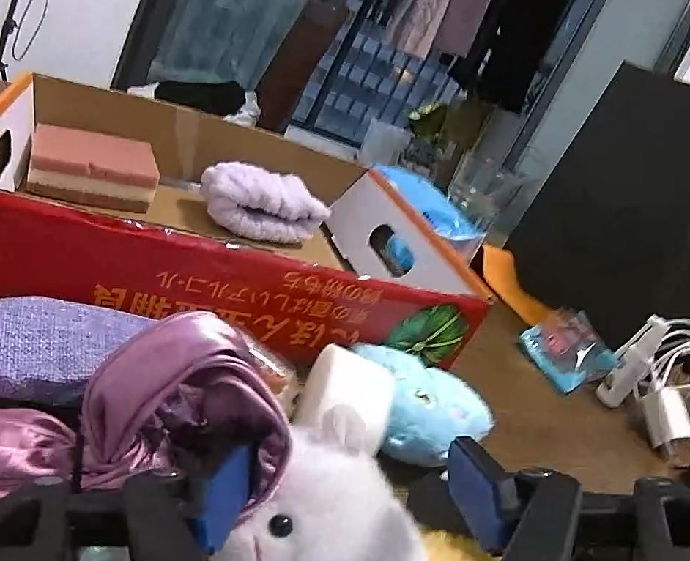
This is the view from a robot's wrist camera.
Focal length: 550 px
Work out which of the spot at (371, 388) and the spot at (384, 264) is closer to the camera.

the spot at (371, 388)

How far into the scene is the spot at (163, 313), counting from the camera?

~26.5 centimetres

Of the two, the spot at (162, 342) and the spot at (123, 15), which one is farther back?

the spot at (123, 15)

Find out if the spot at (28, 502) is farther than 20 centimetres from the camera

no

